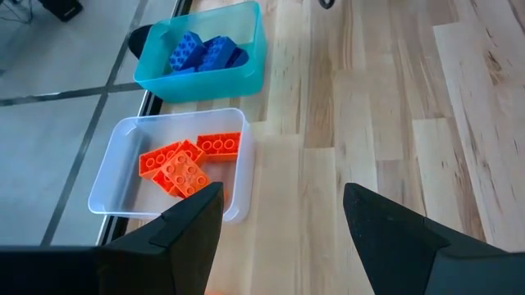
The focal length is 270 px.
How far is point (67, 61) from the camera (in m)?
2.24
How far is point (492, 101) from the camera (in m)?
0.29
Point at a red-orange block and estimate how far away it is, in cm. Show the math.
Position in the image: (181, 169)
Opposite edges: (172, 182), (197, 165)
Size in pixels = √((197 - 172)² + (182 - 165)²) = 30 px
Physical size ≈ 3.1 cm
Depth = focal length × physical size / size in pixels = 270 × 3.1 / 30 = 27.9 cm
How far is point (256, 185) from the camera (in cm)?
32.5
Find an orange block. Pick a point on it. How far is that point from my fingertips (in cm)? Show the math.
Where the fingertips would meet: pixel (289, 196), depth ≈ 11.0 cm
Orange block: pixel (219, 144), depth ≈ 34.3 cm
Forward = object depth - fingertip depth = 34.3 - 11.0 = 23.3 cm
Right of the fingertips ≈ -6.8 cm
Down from the fingertips ≈ -2.6 cm
Distance = √(forward² + right² + down²) = √(23.3² + (-6.8)² + (-2.6)²) = 24.4 cm
